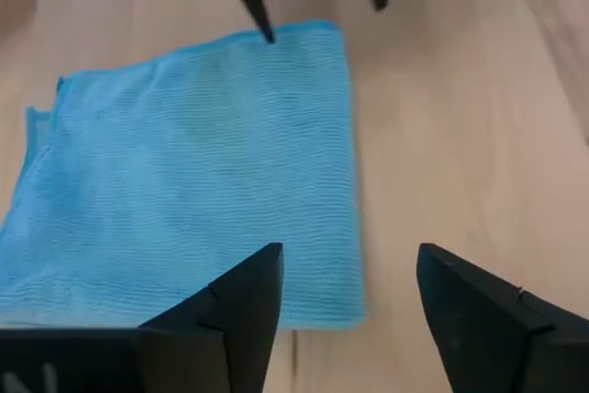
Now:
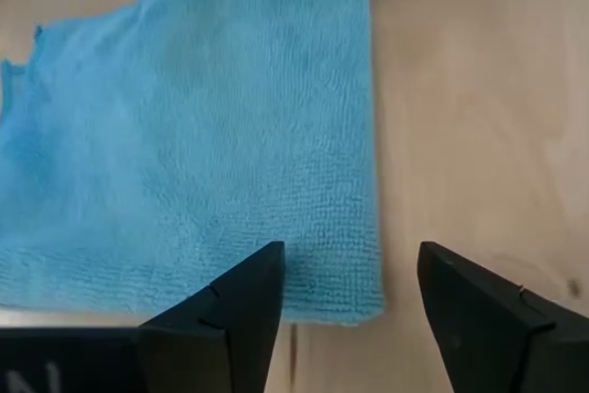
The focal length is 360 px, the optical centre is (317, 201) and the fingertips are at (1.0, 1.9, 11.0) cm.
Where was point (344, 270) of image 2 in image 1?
[335, 289]
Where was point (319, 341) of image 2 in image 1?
[316, 349]
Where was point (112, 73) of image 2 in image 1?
[134, 124]
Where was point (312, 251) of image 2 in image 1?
[310, 275]
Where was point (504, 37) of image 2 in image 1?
[448, 107]
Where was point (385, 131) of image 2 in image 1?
[364, 181]
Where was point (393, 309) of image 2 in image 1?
[374, 322]
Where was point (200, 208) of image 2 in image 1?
[218, 241]
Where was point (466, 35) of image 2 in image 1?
[421, 105]
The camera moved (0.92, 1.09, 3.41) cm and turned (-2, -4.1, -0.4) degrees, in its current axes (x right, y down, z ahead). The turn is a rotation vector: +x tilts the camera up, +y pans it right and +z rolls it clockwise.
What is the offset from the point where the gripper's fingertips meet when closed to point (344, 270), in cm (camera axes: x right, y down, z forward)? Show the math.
In image 1: (335, 289)
Lens distortion: small
Without the rotation = (335, 289) rotated by (2, 4.1, 0.4) degrees = (360, 276)
Shift in x = 360 - 344 = 16 px
Pixels from centre = 360 - 317 = 43 px
Depth = (focal length × move right - pixels from centre × move ahead) / shift = (360 × 0.92 - 43 × 3.41) / 16 = (331.2 - 146.63) / 16 = 184.57 / 16 = 11.5 cm
Right of the camera = (x - centre x) × depth / focal length = (344 - 317) × 11.5 / 360 = 0.9 cm
Down from the camera = (y - centre y) × depth / focal length = (270 - 201) × 11.5 / 360 = 2.2 cm
From the fingertips = (right, down, depth) - fingertips = (0.9, 2.2, 11.5) - (1.0, 1.9, 11.0) = (-0.1, 0.3, 0.5) cm
Between the fingers? yes
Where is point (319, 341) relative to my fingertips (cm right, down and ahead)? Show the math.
In image 1: (316, 349)
Lens distortion: small
Without the rotation = (316, 349) rotated by (2, 4.1, 0.4) degrees = (341, 335)
Shift in x = 341 - 319 = 22 px
Pixels from centre = 341 - 317 = 24 px
Depth = (focal length × move right - pixels from centre × move ahead) / shift = (360 × 0.92 - 24 × 3.41) / 22 = (331.2 - 81.84) / 22 = 249.36 / 22 = 11.3 cm
Right of the camera = (x - centre x) × depth / focal length = (319 - 317) × 11.3 / 360 = 0.1 cm
Down from the camera = (y - centre y) × depth / focal length = (341 - 201) × 11.3 / 360 = 4.4 cm
From the fingertips = (right, down, depth) - fingertips = (0.1, 4.4, 11.3) - (1.0, 1.9, 11.0) = (-0.9, 2.5, 0.3) cm
Between the fingers? no
